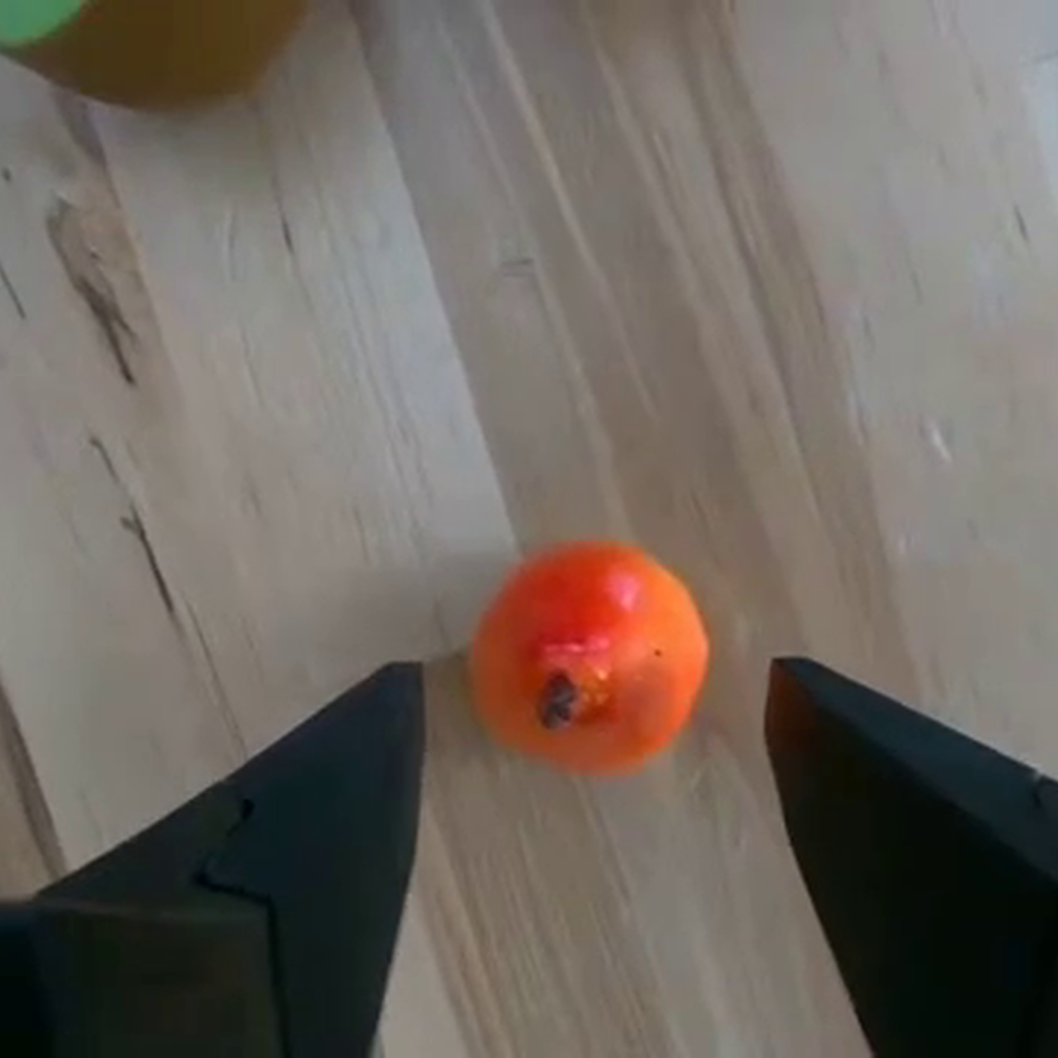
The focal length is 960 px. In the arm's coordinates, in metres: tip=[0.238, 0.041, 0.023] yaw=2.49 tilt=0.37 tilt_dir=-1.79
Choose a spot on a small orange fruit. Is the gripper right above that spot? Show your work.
Small orange fruit: pixel (592, 650)
Where the gripper would land: (617, 678)
Gap right in the image ≈ -0.004 m
Gap up in the image ≈ 0.003 m
Image right, in the arm's axes = (cos(yaw), sin(yaw)) = (cos(2.49), sin(2.49)) = (-0.795, 0.606)
Image up, in the arm's axes = (-sin(yaw), cos(yaw)) = (-0.606, -0.795)
Move = gap right × image right + gap up × image up = -0.004 × (-0.795, 0.606) + 0.003 × (-0.606, -0.795) = (0.001, -0.005) m
Goal = tip + move = (0.238, 0.041) + (0.001, -0.005) = (0.239, 0.036) m
Distance to move = √(0.001² + (-0.005)²) = 0.005 m
Lined up (within 0.02 m)? 0.005 < 0.02, so yes
